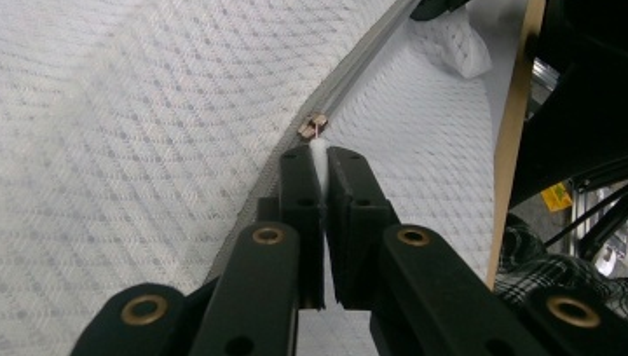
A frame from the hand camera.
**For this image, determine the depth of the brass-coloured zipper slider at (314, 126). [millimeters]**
Approx. 163 millimeters

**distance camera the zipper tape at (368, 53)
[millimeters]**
Approx. 194 millimeters

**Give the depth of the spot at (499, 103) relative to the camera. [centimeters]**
Approx. 25.3 centimeters

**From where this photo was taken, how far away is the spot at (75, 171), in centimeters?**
Approx. 12.8 centimeters

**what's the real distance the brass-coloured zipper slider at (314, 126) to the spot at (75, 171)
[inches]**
Approx. 3.7 inches

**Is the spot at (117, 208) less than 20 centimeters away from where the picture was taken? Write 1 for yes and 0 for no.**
1

